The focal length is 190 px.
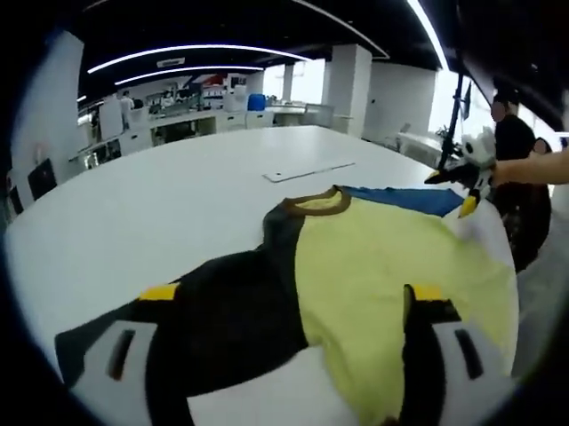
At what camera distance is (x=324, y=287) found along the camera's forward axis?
185 millimetres

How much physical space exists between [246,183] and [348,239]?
0.237 metres

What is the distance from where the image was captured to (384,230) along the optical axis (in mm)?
277

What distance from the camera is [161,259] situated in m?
0.191

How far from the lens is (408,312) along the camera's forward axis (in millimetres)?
73

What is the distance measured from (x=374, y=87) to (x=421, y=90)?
4.640ft

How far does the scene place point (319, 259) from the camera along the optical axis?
220 millimetres

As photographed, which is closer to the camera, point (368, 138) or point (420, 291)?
point (420, 291)

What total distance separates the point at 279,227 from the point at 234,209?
0.091m

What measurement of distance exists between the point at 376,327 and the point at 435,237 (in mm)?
224

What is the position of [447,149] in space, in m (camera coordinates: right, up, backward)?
(0.853, 0.323, -0.733)

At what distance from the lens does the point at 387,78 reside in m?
3.781

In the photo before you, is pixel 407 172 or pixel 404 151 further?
pixel 404 151

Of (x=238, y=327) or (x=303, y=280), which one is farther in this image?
(x=303, y=280)

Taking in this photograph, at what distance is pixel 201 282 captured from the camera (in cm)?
16.8

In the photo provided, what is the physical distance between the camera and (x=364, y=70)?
3.467 m

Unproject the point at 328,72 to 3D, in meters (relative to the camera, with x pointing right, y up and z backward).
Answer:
(1.074, 4.111, -4.519)

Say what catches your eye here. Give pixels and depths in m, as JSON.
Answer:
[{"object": "black sleeve", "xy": [231, 311], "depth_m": 0.150}, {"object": "brown collar", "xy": [312, 205], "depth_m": 0.318}, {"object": "white table", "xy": [160, 213], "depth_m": 0.268}, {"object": "blue sleeve", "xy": [400, 199], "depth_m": 0.377}, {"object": "thin flat white panel", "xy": [306, 170], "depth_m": 0.462}]
